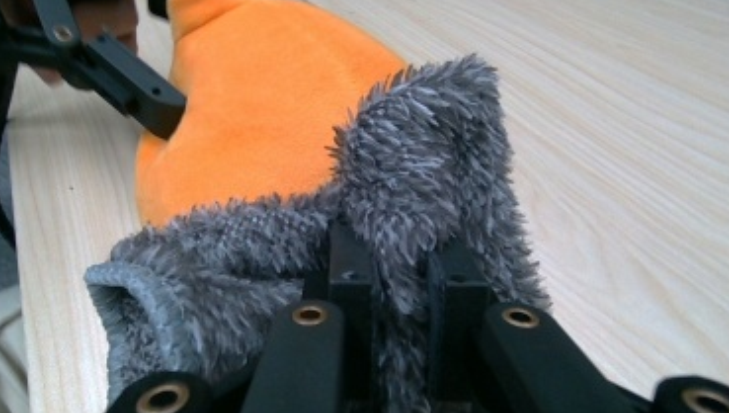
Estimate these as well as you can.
Does the gap between the lens and the shaggy grey cloth at <404, 204> exceed 4 centimetres? Write 1 for yes and 0 for no.
1
Which is the closer of the two, the surface at <518, 336> or the surface at <265, 319>?
the surface at <518, 336>
Please report the distance between the lens and the surface at <129, 95>.
14.6 centimetres
How far does the surface at <429, 323> lie from the point of view of this shot?
8.2 centimetres
